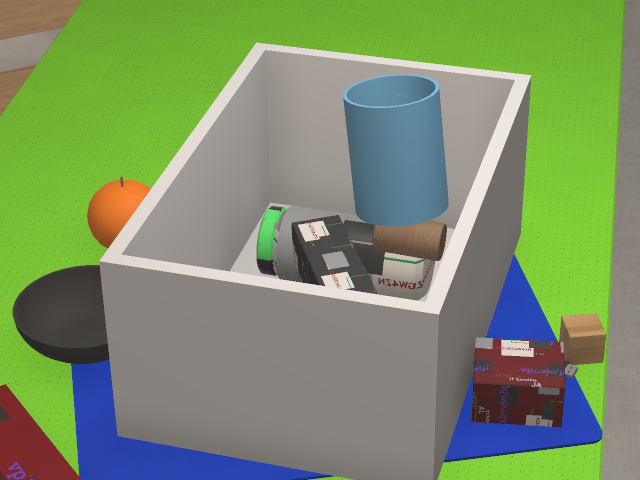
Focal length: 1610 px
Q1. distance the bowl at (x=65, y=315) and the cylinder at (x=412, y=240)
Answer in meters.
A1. 0.32 metres.

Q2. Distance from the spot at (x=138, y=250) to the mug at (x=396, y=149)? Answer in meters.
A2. 0.24 metres.

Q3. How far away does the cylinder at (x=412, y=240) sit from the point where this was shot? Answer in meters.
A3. 1.37 metres.

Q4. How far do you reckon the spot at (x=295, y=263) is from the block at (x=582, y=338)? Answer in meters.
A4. 0.25 metres.

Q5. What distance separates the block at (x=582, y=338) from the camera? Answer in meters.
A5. 1.35 metres.

